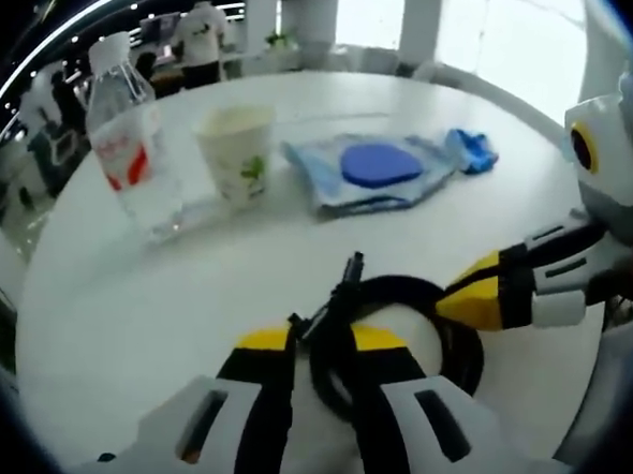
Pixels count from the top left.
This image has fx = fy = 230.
The surface at (315, 113) is at a depth of 385 mm.
Measured from the camera, the closer of the surface at (334, 138) and the surface at (498, 313) is the surface at (498, 313).
The real-world distance between the surface at (480, 328) and the surface at (146, 207) is approximately 246 mm.
The direct distance between the surface at (315, 113) and the surface at (318, 424) works out to 444 mm.
In the comparison between the surface at (318, 424) and the surface at (146, 207), the closer to the camera is the surface at (318, 424).
The surface at (353, 343) is at a depth of 87 mm.
Measured from the camera, the surface at (480, 328) is 100 mm away.
The real-world distance between the surface at (353, 343) and the surface at (334, 138) is approximately 249 mm.
